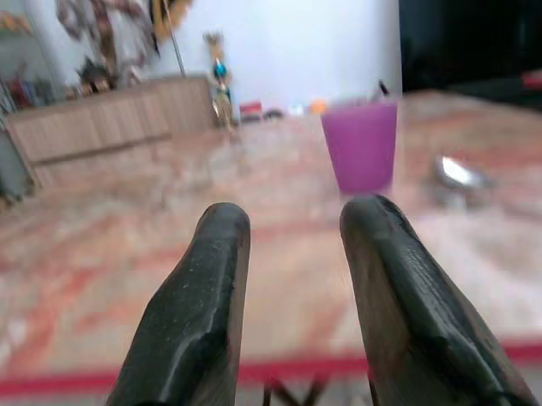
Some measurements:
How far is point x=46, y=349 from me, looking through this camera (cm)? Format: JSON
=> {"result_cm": 22.0}
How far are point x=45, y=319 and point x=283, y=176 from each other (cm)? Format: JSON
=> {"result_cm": 27.7}
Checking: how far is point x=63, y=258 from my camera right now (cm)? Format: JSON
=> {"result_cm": 33.4}
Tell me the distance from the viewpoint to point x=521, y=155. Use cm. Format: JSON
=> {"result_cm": 34.2}
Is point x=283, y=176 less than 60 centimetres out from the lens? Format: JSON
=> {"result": true}
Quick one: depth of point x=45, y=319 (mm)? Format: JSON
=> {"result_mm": 246}
